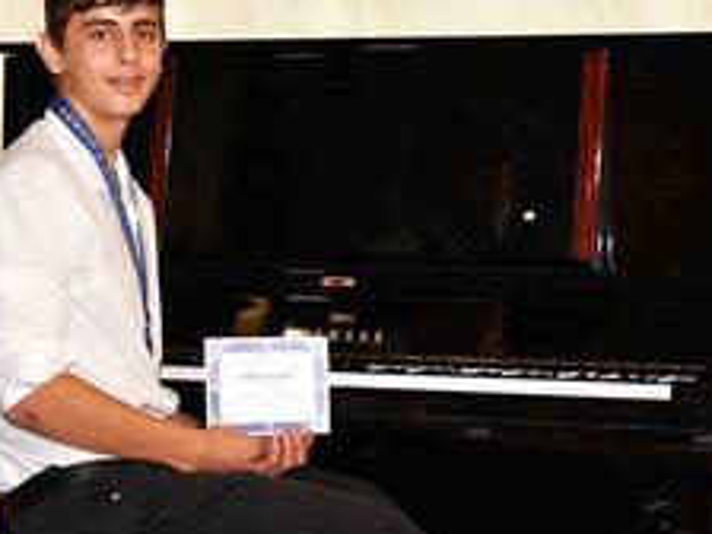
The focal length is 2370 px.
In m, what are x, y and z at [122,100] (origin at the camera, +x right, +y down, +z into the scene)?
(-0.36, -0.26, 3.69)

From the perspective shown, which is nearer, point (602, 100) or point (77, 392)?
point (77, 392)

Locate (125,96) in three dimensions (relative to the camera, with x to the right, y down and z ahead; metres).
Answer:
(-0.35, -0.26, 3.70)

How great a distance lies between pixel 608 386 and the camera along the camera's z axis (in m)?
3.74

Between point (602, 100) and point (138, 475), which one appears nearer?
point (138, 475)

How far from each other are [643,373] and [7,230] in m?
1.02

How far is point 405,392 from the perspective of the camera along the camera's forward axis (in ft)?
12.8

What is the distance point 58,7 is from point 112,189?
300 millimetres

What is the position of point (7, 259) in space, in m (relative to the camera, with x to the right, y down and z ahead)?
(-0.51, -0.01, 3.51)

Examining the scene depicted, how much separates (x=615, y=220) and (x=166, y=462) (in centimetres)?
107

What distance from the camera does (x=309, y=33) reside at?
739 cm

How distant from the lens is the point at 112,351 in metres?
3.58

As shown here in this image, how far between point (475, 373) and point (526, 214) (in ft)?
1.52

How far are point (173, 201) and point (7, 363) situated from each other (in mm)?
1145

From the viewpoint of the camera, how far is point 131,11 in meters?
3.70

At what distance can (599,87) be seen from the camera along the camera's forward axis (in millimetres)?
4253

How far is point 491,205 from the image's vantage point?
429 centimetres

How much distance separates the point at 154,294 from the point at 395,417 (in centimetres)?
45

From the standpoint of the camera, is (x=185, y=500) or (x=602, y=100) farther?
(x=602, y=100)

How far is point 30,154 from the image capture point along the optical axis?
3613mm

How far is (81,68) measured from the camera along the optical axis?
369 cm
